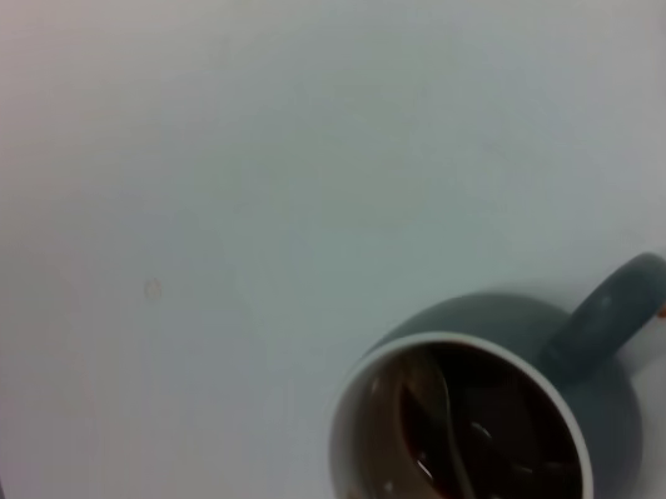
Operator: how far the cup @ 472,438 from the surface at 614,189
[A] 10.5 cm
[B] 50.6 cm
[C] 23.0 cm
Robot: A
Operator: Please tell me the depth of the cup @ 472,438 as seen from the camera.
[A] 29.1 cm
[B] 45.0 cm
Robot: A
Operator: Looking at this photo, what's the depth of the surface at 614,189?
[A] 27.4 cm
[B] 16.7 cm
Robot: A
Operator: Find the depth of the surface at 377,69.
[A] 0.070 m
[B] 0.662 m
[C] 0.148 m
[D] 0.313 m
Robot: D
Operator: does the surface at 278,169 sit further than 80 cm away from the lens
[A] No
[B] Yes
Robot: A
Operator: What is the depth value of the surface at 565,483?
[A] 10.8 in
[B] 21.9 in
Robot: A
